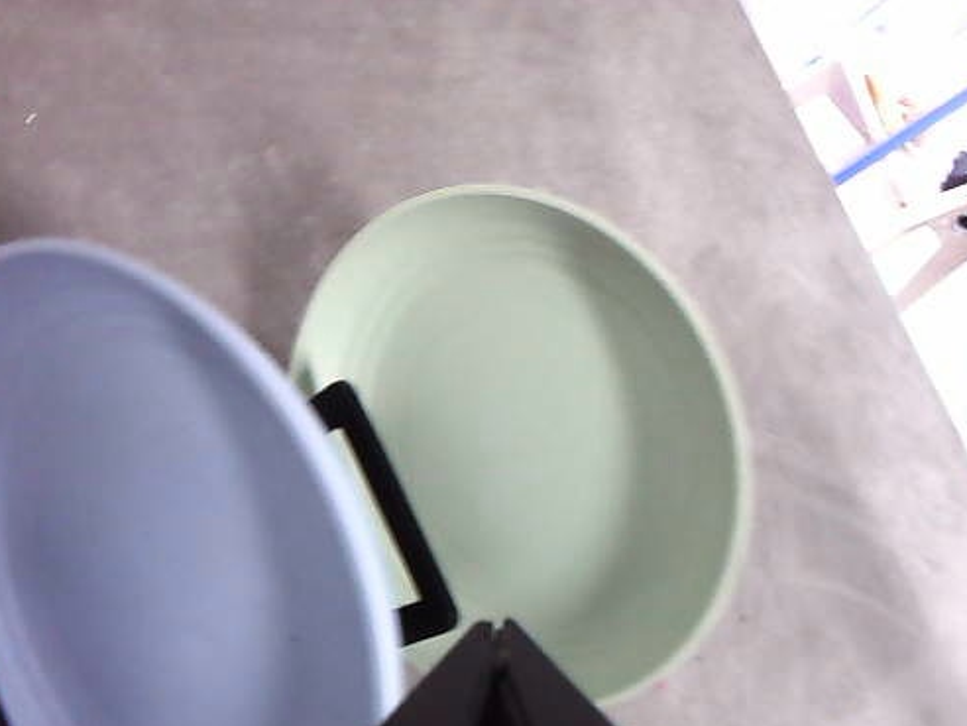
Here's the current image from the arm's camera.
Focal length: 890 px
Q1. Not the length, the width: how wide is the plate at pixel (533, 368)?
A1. Maybe 18.5 cm.

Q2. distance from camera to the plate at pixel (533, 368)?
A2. Close to 33.7 cm.

